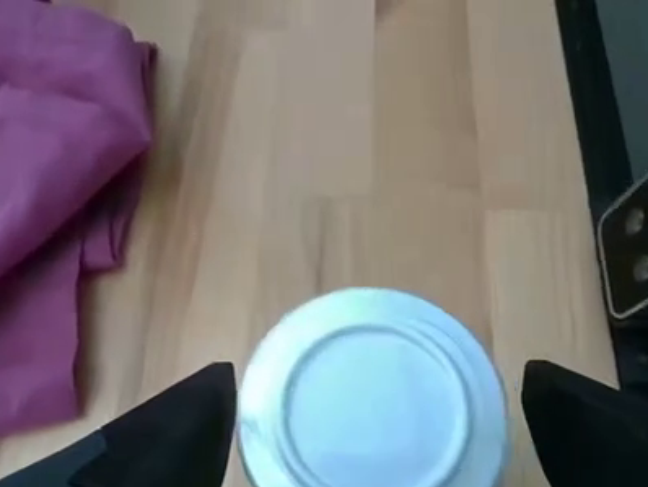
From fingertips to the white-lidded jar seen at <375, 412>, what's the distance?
about 2.3 cm
